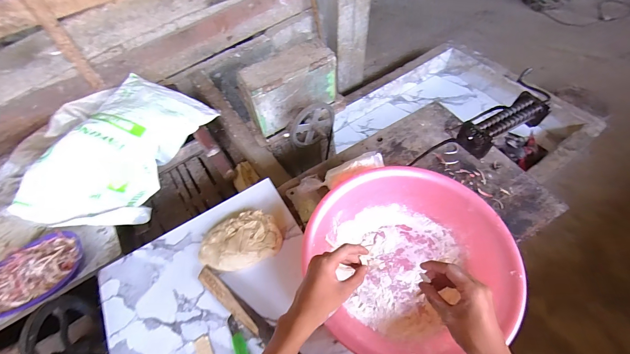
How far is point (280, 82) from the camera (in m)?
1.044
